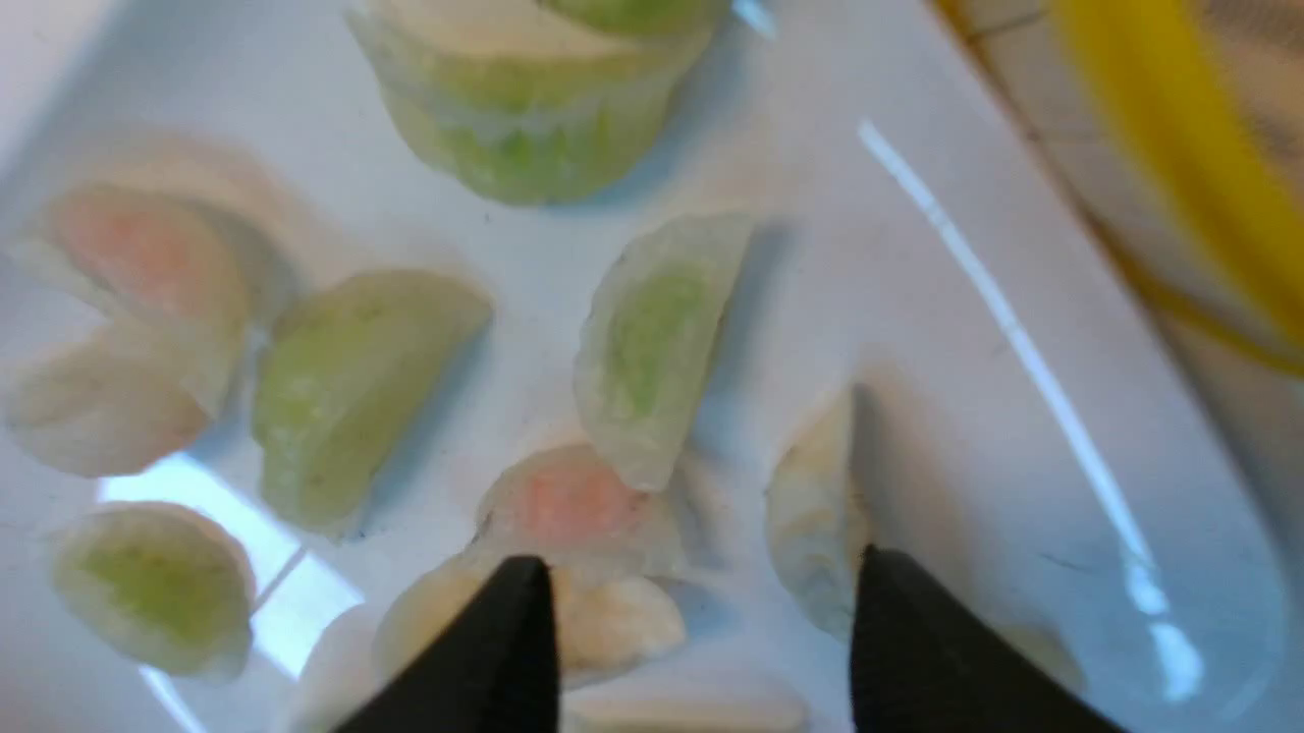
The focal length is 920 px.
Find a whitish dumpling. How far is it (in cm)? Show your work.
Location: (815, 519)
Edges: (765, 523), (864, 513)
Apparent size = sqrt((864 - 765)^2 + (523 - 513)^2) = 100 px
Actual size ≈ 1.9 cm
Depth = focal length * actual size / apparent size = 920 * 1.9 / 100 = 17.5 cm
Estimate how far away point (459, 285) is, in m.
0.17
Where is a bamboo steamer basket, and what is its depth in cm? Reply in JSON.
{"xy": [1172, 153], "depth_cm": 10.7}
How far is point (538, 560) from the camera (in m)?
0.11
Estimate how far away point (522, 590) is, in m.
0.10
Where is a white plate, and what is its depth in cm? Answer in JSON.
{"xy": [917, 306], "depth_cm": 17.3}
